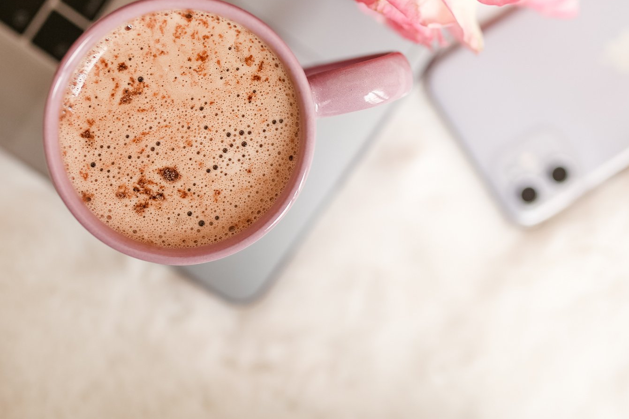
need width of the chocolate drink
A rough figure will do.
Something like 81 mm.
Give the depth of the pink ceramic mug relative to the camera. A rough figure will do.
Estimated at 256 mm.
